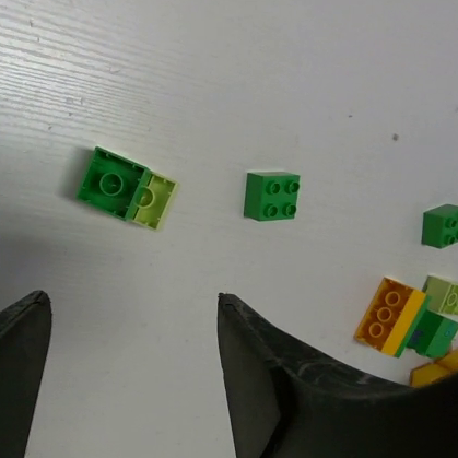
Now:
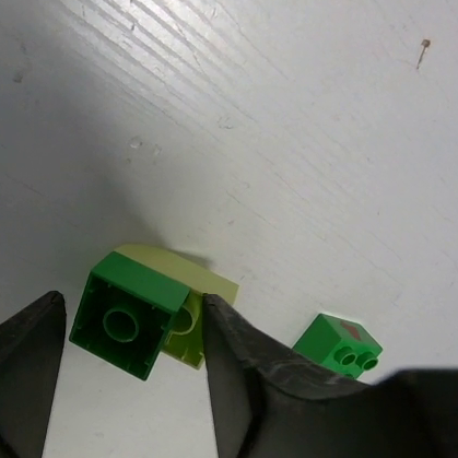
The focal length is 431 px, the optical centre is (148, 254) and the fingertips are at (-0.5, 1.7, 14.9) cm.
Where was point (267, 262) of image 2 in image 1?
[188, 148]
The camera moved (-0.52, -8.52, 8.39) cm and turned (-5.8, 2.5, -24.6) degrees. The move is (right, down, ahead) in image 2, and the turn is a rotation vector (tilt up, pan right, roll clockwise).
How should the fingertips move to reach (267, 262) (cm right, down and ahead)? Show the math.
Match in image 1: (188, 148)
Lens distortion: small
Corrected for the turn = (188, 148) rotated by (5.8, -2.5, 24.6) degrees = (221, 126)
Parallax in y = 126 - 262 = -136 px
Pixels from centre = 126 - 254 = -128 px
Depth = (focal length × move down - pixels from centre × move ahead) / parallax = (431 × (-8.52) - (-128) × 8.39) / (-136) = (-3672.12 - (-1073.92)) / (-136) = -2598.2 / (-136) = 19.1 cm
Right of the camera = (x - centre x) × depth / focal length = (267 - 148) × 19.1 / 431 = 5.3 cm
Down from the camera = (y - centre y) × depth / focal length = (262 - 254) × 19.1 / 431 = 0.4 cm
From the fingertips = (right, down, depth) - fingertips = (5.3, 0.4, 19.1) - (-0.5, 1.7, 14.9) = (5.8, -1.3, 4.2) cm
If I closed now, would that point be between the fingertips? no
